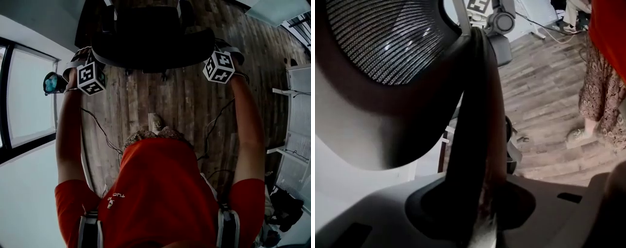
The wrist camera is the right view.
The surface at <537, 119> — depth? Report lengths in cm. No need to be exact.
87
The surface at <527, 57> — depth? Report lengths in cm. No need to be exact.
121
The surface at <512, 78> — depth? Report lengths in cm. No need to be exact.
129
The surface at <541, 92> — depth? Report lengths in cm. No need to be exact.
91
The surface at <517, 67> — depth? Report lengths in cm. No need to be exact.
129
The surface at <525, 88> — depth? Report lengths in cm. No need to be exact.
109
